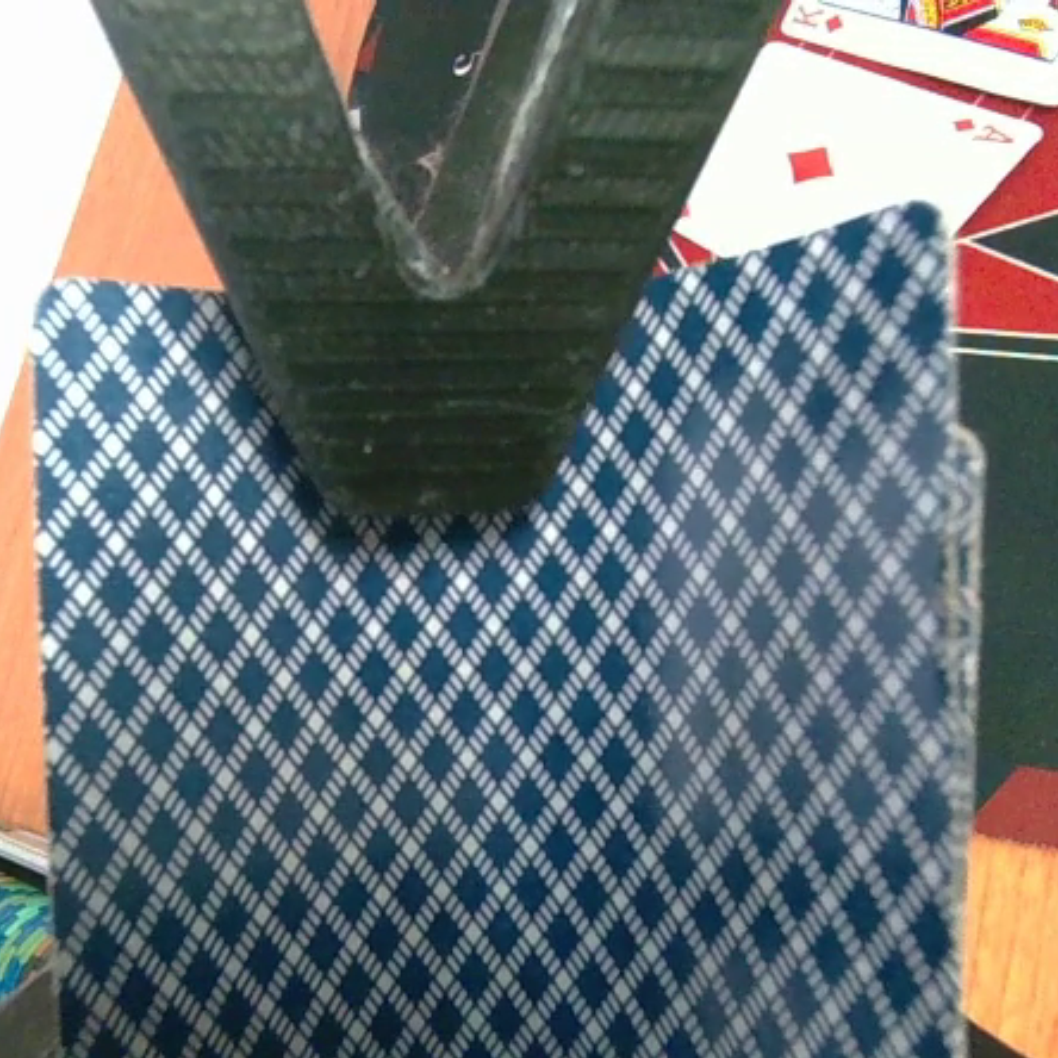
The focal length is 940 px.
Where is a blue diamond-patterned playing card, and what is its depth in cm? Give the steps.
Position in the image: (539, 823)
Edges: (45, 686), (972, 674)
Apparent span = sqrt((972 - 45)^2 + (686 - 674)^2) = 927 px
Physical span ≈ 5.4 cm
Distance = focal length * physical span / apparent span = 940 * 5.4 / 927 = 5.5 cm
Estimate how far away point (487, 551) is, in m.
0.06
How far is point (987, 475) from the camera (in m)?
0.20
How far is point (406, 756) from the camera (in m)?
0.06
